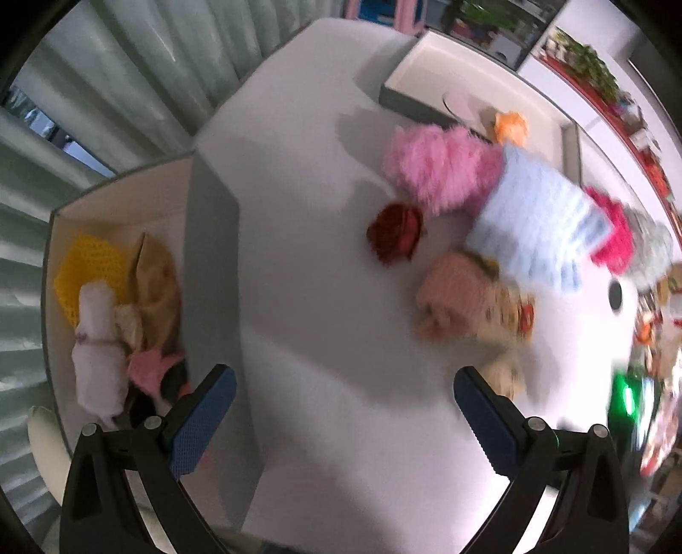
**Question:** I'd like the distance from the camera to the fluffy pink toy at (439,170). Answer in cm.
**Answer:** 17.6

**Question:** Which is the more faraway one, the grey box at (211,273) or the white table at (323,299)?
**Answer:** white table

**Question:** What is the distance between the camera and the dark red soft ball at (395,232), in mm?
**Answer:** 201

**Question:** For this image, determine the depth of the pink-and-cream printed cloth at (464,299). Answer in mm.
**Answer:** 185

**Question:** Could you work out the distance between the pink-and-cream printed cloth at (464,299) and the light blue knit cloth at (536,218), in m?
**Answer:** 0.129

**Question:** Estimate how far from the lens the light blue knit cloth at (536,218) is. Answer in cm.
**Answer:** 20.2

